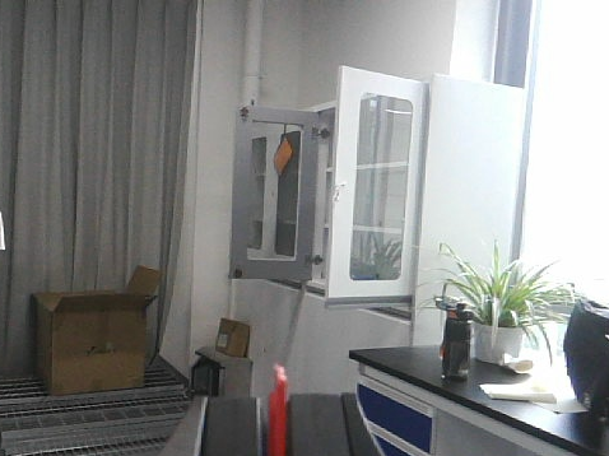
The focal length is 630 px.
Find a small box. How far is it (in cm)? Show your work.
Location: (91, 331)
Edge pixels: (97, 290), (102, 389)
Apparent size = √((102 − 97)² + (389 − 290)²) = 99 px
True size ≈ 52.3 cm
Distance = focal length × true size / apparent size = 630 × 52.3 / 99 = 332.8 cm
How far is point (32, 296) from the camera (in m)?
3.587
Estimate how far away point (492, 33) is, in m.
2.838
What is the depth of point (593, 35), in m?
2.478
